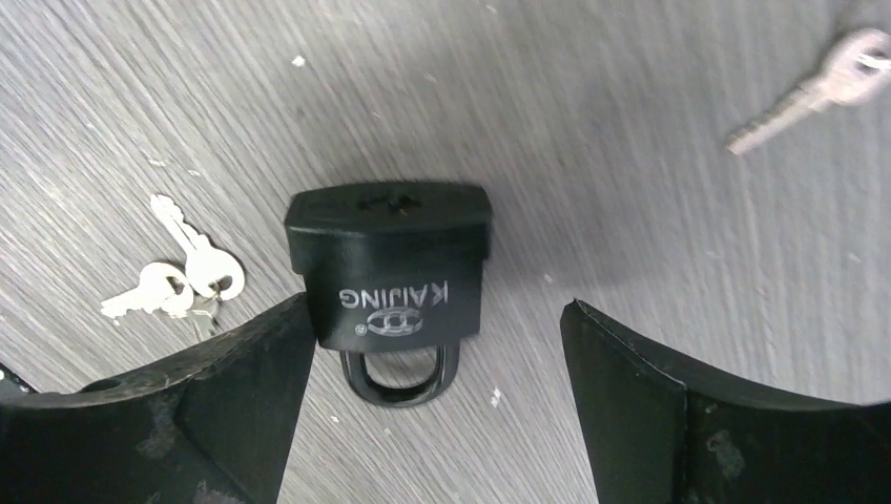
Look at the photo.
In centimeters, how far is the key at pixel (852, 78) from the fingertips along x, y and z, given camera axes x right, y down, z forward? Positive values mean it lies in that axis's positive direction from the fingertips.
[11.5, -6.5, -2.5]

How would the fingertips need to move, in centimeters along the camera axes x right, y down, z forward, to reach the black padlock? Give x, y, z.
[-1.3, -2.1, -2.8]

